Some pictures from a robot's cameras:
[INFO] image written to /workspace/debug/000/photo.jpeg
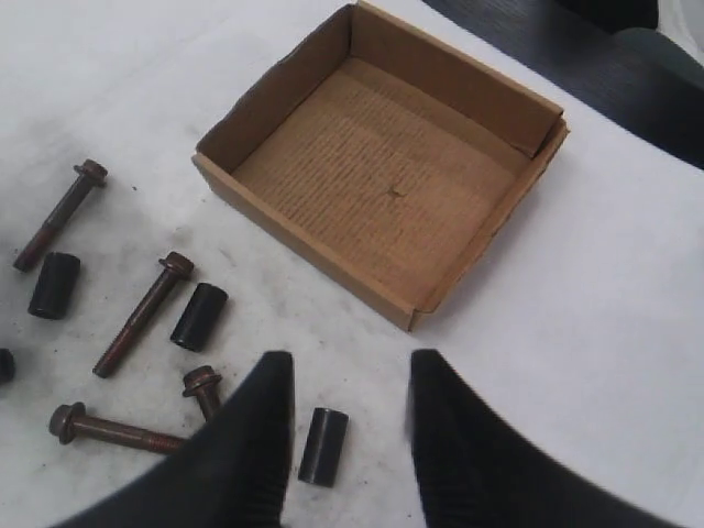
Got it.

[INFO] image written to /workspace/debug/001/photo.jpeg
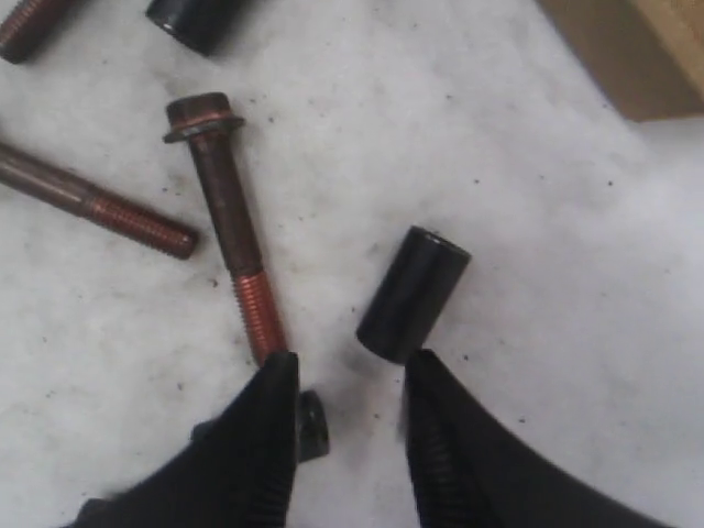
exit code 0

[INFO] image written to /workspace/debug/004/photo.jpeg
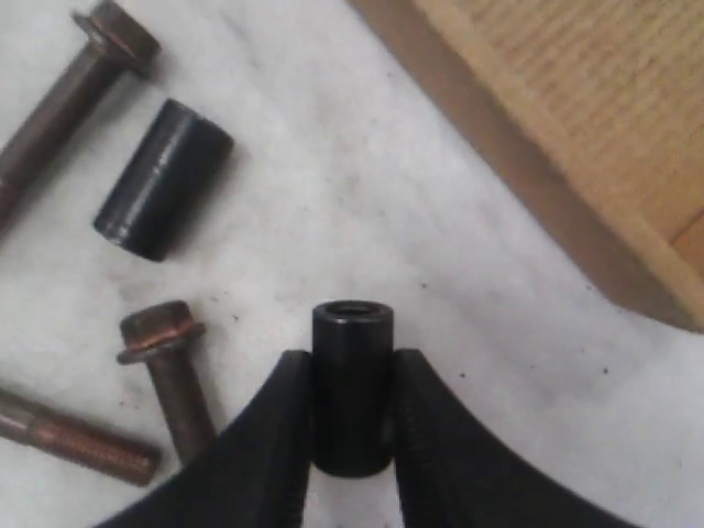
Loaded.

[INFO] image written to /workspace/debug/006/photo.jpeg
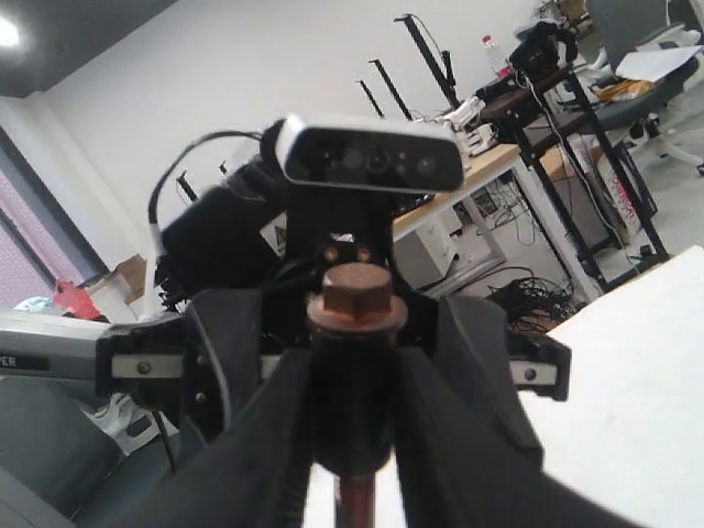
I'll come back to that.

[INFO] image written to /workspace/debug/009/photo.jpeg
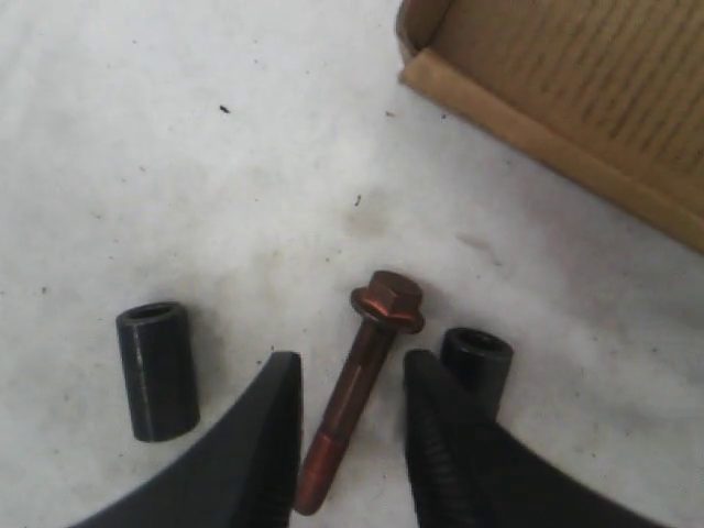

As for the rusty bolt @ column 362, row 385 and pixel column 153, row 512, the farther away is the rusty bolt @ column 362, row 385.
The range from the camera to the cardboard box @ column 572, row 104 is 13.4 cm.
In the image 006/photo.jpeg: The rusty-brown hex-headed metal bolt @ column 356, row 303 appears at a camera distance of 10.3 cm.
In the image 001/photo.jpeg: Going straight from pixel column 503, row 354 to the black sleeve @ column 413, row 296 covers 3.7 cm.
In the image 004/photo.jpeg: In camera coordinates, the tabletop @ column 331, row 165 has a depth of 13.5 cm.
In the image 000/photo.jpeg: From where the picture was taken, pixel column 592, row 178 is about 34.1 cm away.
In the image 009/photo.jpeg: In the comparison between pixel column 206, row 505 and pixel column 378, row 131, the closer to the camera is pixel column 206, row 505.
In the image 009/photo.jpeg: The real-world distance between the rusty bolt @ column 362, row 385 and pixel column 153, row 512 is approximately 8.4 cm.
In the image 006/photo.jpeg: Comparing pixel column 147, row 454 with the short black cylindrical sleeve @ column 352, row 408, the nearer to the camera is the short black cylindrical sleeve @ column 352, row 408.
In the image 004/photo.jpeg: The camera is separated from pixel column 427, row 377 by 10.1 cm.
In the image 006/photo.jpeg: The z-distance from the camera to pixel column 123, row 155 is 457.4 cm.
